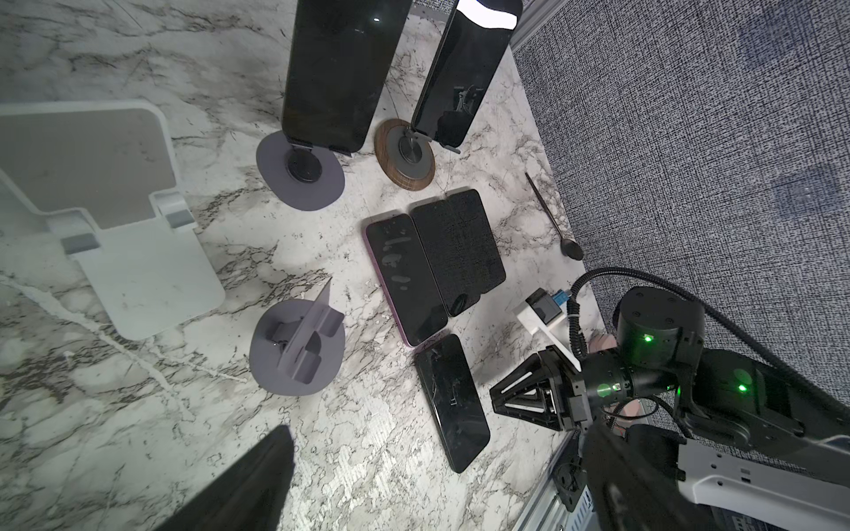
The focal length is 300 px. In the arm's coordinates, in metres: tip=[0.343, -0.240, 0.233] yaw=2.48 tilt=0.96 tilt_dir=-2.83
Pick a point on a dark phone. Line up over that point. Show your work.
Dark phone: pixel (346, 36)
Going straight down, the gripper lands at: (276, 393)
Offset right in the picture ≈ -0.013 m (measured parallel to the ground, though from here the point appears right of the landing spot)
Offset up in the picture ≈ 0.235 m
Picture right, in the arm's axes = (cos(yaw), sin(yaw)) = (cos(2.48), sin(2.48)) = (-0.789, 0.614)
Picture up, in the arm's axes = (-sin(yaw), cos(yaw)) = (-0.614, -0.789)
Move = offset right · picture right + offset up · picture up = -0.013 · (-0.789, 0.614) + 0.235 · (-0.614, -0.789) = (-0.134, -0.193) m
Target = tip + move = (0.343, -0.240) + (-0.134, -0.193) = (0.209, -0.433) m
Distance to move = √((-0.134)² + (-0.193)²) = 0.235 m
Lined up before the move (within 0.02 m)? 0.235 ≥ 0.02, so no
